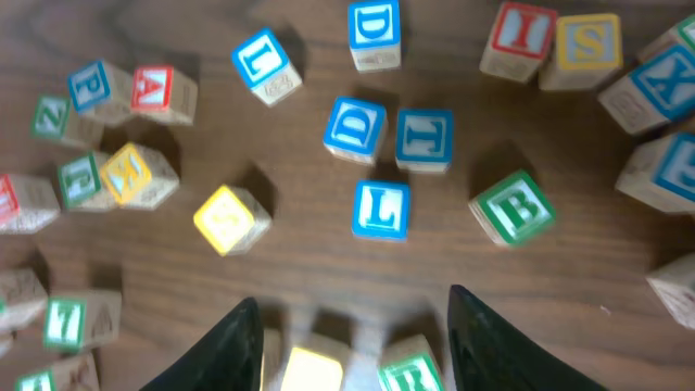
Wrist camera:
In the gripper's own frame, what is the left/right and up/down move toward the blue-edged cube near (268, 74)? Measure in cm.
left: 4.7; up: 4.8
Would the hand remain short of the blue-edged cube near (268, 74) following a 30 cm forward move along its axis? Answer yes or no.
No
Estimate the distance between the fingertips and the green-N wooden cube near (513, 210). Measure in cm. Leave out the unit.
12.9
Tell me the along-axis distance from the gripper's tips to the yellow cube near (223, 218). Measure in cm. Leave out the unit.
11.5
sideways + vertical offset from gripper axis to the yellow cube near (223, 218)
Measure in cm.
left: 7.4; down: 3.1
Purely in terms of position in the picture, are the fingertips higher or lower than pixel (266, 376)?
Higher
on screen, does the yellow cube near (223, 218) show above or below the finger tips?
Above
